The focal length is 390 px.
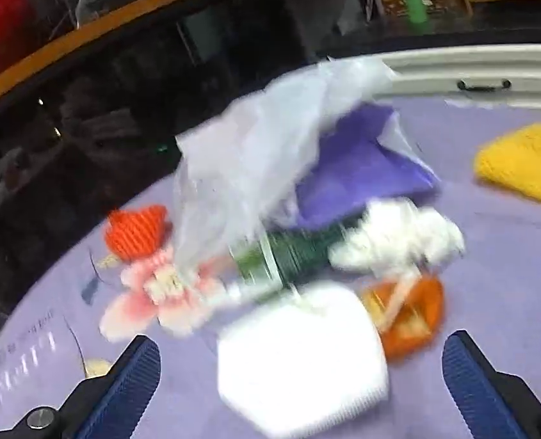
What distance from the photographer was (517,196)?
0.270m

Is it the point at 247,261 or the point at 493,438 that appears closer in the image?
the point at 493,438

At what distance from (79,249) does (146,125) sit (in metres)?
1.295

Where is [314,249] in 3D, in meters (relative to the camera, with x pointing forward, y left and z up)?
(0.281, -0.032, -0.021)

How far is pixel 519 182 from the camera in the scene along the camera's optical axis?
26.5cm

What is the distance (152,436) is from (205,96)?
150.3 centimetres

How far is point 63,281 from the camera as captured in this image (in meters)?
0.475

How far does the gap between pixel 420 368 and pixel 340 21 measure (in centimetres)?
127.5

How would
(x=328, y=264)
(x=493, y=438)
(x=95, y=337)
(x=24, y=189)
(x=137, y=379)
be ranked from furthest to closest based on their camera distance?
(x=24, y=189) > (x=95, y=337) > (x=328, y=264) > (x=137, y=379) > (x=493, y=438)

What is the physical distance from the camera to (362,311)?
21.8cm

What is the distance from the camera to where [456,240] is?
9.94 inches

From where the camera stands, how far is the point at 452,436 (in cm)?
15.7

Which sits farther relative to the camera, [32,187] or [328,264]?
[32,187]

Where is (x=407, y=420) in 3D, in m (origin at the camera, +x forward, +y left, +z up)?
(0.176, -0.070, -0.104)

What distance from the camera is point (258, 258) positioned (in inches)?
10.74

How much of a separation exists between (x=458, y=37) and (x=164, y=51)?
1567 mm

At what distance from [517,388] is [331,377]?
0.132 m

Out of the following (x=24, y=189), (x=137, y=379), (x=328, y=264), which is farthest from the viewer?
(x=24, y=189)

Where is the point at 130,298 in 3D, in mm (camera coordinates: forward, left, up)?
(376, 143, -79)

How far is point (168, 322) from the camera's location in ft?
1.053

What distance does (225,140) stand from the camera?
235mm

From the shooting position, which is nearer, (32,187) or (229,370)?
(229,370)

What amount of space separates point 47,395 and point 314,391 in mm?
268
